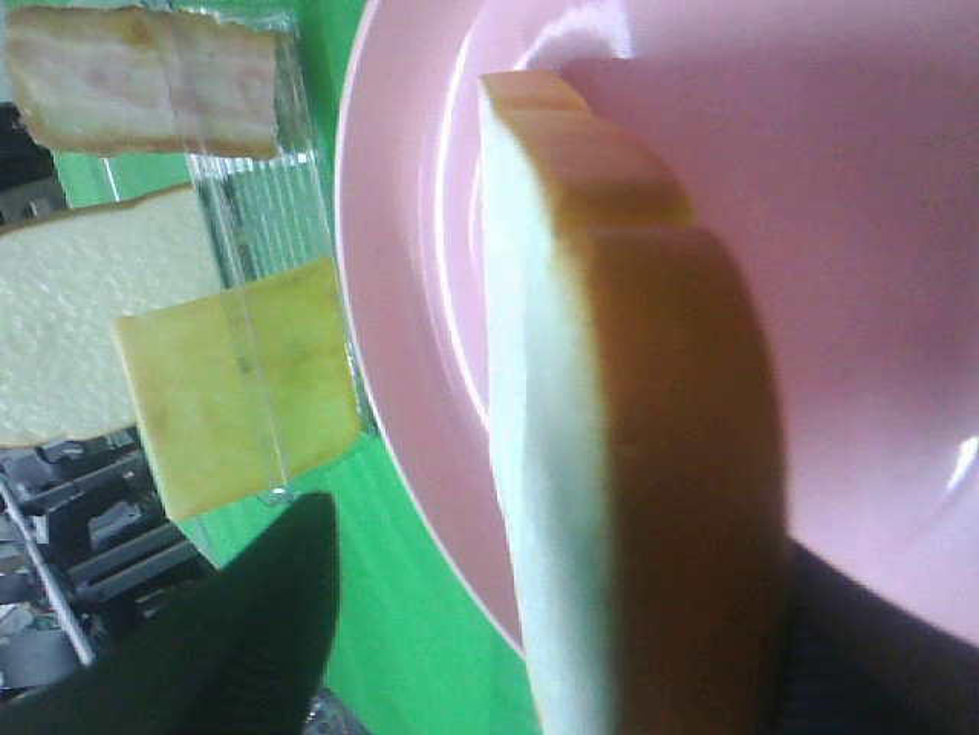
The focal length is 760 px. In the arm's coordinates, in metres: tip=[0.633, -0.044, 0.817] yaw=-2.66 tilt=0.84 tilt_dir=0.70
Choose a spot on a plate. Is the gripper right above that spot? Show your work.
Plate: pixel (814, 123)
Where the gripper would land: (735, 375)
Error right in the picture ≈ 0.004 m
Error up in the picture ≈ 0.055 m
Picture right, in the arm's axes = (cos(yaw), sin(yaw)) = (cos(-2.66), sin(-2.66)) = (-0.886, -0.463)
Picture up, in the arm's axes = (-sin(yaw), cos(yaw)) = (0.463, -0.886)
Move = error right · picture right + error up · picture up = 0.004 · (-0.886, -0.463) + 0.055 · (0.463, -0.886) = (0.022, -0.051) m
Goal = tip + move = (0.633, -0.044) + (0.022, -0.051) = (0.655, -0.095) m
Distance to move = √(0.022² + (-0.051)²) = 0.056 m
Lined up (within 0.02 m)? 0.056 ≥ 0.02, so no
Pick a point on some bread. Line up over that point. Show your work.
Bread: pixel (124, 80)
Where the gripper would land: (735, 375)
Error right in the picture ≈ -0.178 m
Error up in the picture ≈ 0.038 m
Picture right, in the arm's axes = (cos(yaw), sin(yaw)) = (cos(-2.66), sin(-2.66)) = (-0.886, -0.463)
Picture up, in the arm's axes = (-sin(yaw), cos(yaw)) = (0.463, -0.886)
Move = error right · picture right + error up · picture up = -0.178 · (-0.886, -0.463) + 0.038 · (0.463, -0.886) = (0.175, 0.049) m
Goal = tip + move = (0.633, -0.044) + (0.175, 0.049) = (0.808, 0.005) m
Distance to move = √(0.175² + 0.049²) = 0.182 m
Lined up to begin with (within 0.02 m)? 0.182 ≥ 0.02, so no
